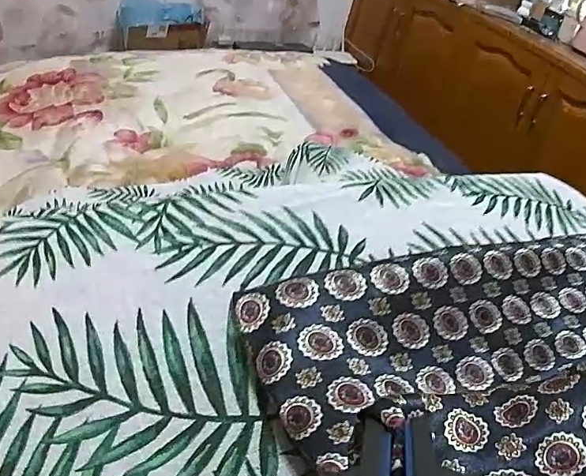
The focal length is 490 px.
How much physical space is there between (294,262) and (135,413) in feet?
0.351

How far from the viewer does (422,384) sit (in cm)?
16.6

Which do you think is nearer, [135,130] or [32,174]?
[32,174]

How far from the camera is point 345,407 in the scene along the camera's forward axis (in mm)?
154

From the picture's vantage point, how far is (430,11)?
159.7 centimetres

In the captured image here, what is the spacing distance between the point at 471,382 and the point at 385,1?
77.88 inches

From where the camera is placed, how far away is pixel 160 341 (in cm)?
18.4

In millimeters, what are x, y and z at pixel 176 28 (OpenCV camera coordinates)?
(-439, -740, 1584)

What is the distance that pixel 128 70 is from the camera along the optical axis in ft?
3.589

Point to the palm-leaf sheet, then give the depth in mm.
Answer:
(34, 381), 161 mm

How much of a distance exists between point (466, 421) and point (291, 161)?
1.980 feet

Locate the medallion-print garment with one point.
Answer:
[531,381]

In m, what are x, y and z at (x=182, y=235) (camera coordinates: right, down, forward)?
(-0.055, -0.002, 0.238)

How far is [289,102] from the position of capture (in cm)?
107.1

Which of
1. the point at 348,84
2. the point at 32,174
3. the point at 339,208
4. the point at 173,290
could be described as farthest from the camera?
the point at 348,84

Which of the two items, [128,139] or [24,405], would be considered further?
[128,139]

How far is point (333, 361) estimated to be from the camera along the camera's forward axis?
16.9 centimetres

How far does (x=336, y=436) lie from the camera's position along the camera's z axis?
14.6 centimetres

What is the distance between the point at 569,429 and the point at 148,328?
162 mm
